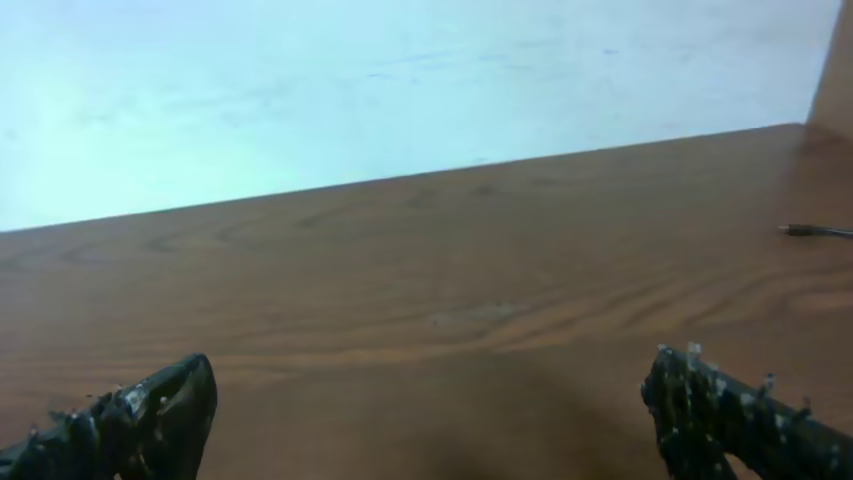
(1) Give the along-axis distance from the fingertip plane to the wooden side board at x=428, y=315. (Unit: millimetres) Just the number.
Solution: 227
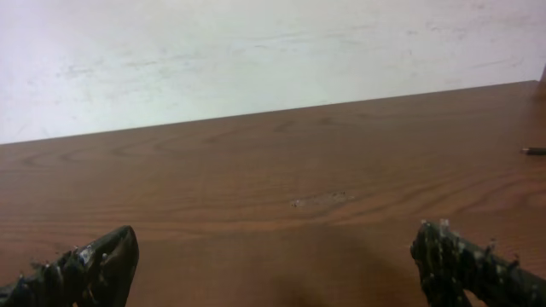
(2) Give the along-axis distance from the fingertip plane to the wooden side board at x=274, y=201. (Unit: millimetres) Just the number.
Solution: 228
